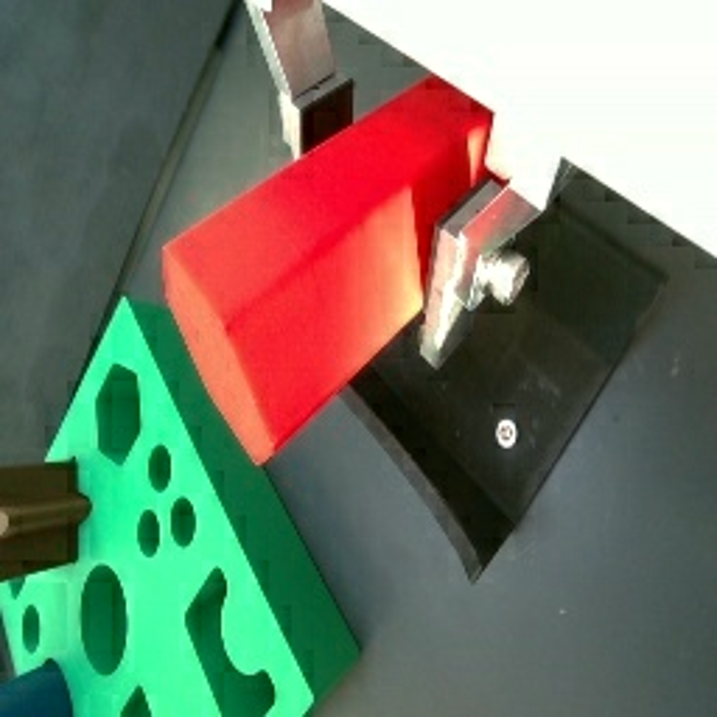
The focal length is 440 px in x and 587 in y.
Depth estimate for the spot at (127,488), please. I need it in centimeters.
Looking through the camera, the spot at (127,488) is about 28.3 centimeters away.

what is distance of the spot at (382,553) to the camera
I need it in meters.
The estimated depth of the spot at (382,553) from the camera is 0.248 meters.

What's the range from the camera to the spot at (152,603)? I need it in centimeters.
The z-distance from the camera to the spot at (152,603) is 26.4 centimeters.

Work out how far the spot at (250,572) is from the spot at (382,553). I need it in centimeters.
As the crow flies, the spot at (250,572) to the spot at (382,553) is 7.3 centimeters.

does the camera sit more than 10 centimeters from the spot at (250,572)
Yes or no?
yes

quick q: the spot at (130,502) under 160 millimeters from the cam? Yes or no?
no

